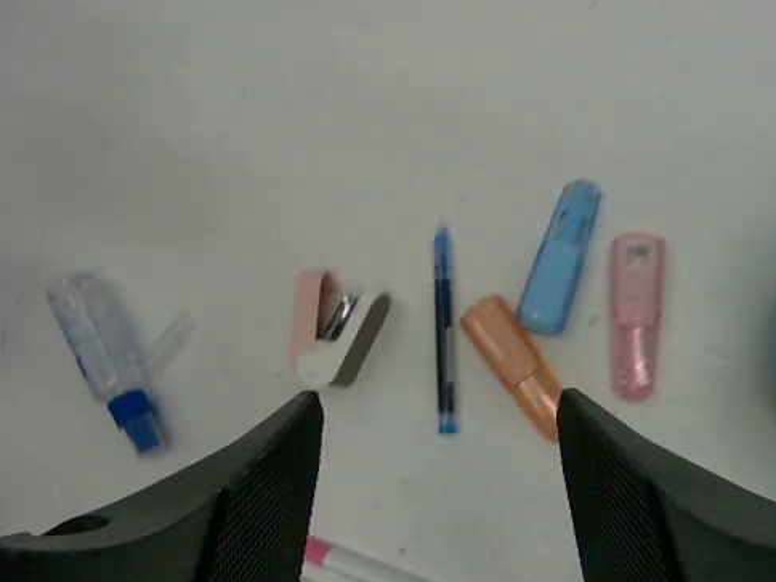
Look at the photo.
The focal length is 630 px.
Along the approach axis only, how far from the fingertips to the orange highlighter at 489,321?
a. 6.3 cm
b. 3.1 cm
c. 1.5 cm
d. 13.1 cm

d

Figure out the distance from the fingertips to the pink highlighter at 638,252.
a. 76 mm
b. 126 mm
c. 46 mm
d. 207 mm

d

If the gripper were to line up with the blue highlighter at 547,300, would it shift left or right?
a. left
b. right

b

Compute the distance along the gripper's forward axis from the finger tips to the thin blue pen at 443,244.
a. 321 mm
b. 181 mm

b

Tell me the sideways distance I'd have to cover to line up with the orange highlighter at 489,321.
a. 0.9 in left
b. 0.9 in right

b

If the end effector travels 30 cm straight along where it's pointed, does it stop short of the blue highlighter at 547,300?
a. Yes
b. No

b

